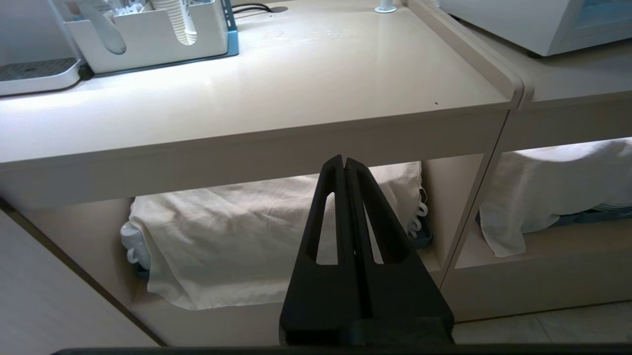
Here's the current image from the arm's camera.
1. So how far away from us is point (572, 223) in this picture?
89.0 centimeters
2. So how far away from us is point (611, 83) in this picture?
49.5 centimeters
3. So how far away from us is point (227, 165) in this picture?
50.0 centimeters
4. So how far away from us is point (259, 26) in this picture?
80.1 centimeters
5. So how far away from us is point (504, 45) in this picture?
61.6 centimeters
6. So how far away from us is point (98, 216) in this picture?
73.3 centimeters
